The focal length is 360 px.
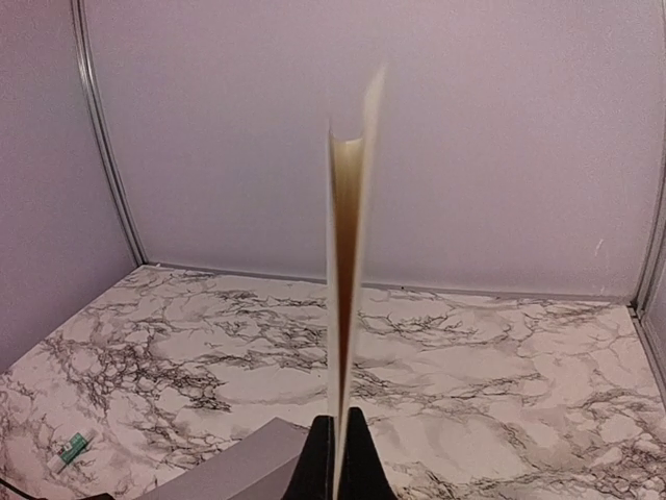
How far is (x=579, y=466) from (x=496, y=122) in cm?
46.7

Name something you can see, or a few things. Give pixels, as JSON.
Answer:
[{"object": "letter", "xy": [347, 271]}]

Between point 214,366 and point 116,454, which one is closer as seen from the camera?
point 116,454

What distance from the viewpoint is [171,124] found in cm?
71.3

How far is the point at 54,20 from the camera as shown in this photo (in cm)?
60.8

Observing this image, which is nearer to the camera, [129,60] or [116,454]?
[116,454]

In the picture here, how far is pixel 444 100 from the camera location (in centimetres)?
49.2

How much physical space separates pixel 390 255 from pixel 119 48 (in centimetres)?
79.4

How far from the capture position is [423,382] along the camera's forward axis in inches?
16.62

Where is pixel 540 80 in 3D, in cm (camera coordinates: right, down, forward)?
(31.5, -24.3, 41.8)

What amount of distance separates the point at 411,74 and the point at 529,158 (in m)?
0.222

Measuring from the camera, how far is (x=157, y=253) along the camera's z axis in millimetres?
921

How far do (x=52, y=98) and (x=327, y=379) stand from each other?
0.893m

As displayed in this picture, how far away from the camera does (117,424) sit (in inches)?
15.98

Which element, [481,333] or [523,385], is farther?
[481,333]

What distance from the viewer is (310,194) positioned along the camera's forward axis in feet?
2.148

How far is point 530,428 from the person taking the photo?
320mm

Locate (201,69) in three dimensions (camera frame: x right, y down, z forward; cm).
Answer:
(-24.4, -35.4, 62.5)
